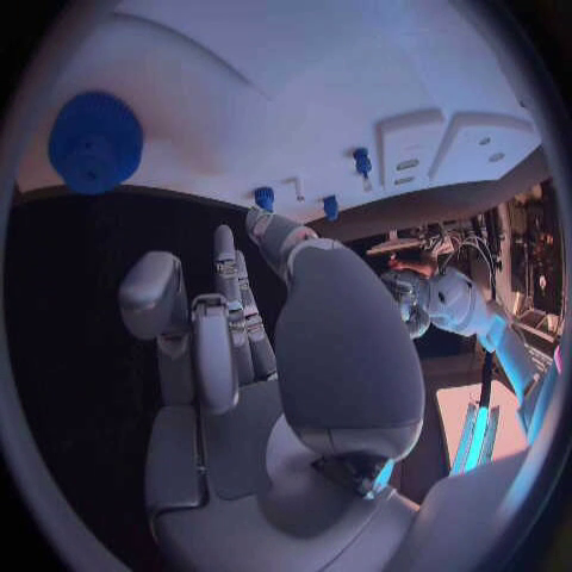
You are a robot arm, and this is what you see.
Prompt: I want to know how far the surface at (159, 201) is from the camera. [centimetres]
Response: The depth is 11.5 centimetres.

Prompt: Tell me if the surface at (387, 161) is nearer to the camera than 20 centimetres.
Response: Yes

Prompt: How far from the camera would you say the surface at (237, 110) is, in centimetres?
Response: About 6.7 centimetres.

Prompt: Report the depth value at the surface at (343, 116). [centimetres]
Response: Roughly 7.7 centimetres.

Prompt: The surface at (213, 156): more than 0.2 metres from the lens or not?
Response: No

